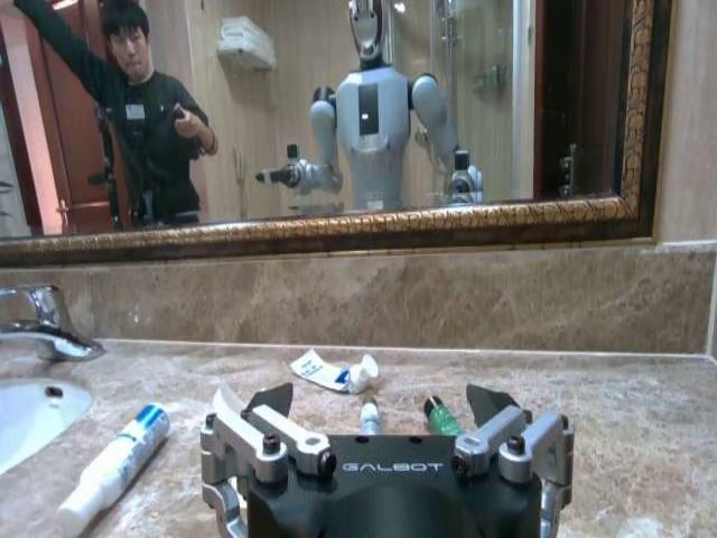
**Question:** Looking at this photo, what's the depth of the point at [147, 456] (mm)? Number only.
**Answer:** 421

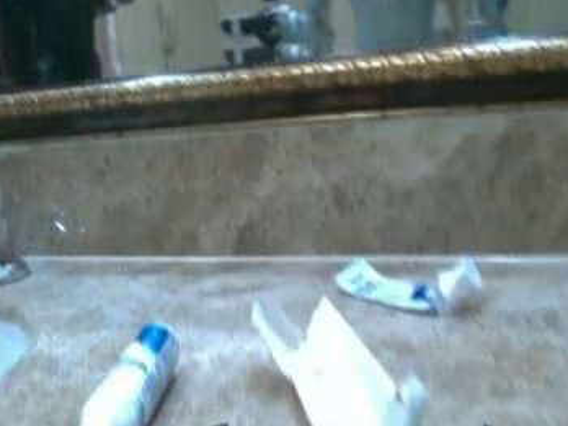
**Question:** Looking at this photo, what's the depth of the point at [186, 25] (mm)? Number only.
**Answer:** 2762

